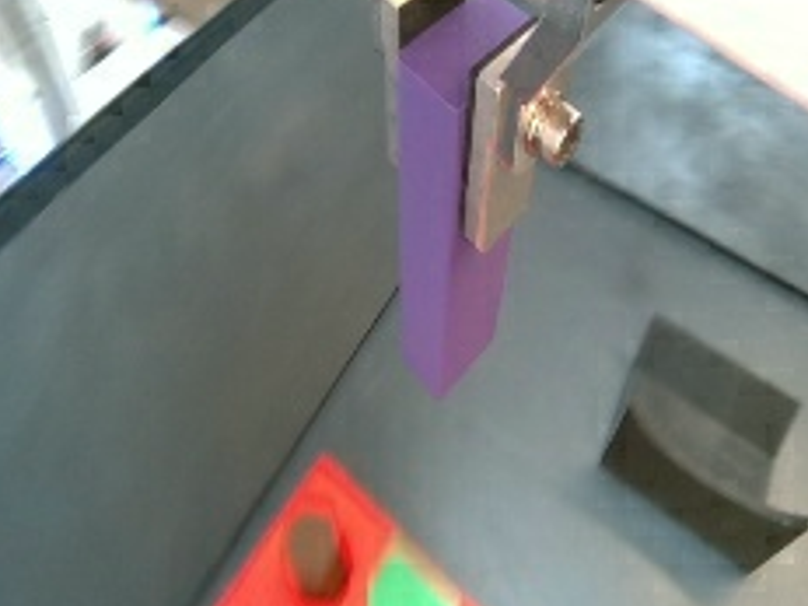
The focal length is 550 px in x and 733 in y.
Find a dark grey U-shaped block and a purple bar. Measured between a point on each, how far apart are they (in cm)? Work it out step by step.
Dark grey U-shaped block: at (697, 436), depth ≈ 44.3 cm
Purple bar: at (452, 292), depth ≈ 16.4 cm
Gap in the image plane ≈ 23.4 cm
Depth gap = 44.3 - 16.4 = 27.9 cm
Total distance = √(gap in the image plane² + depth gap²) = √(23.4² + 27.9²) = 36.4 cm
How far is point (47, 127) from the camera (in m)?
0.493
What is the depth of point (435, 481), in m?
0.429
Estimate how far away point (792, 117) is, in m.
0.506
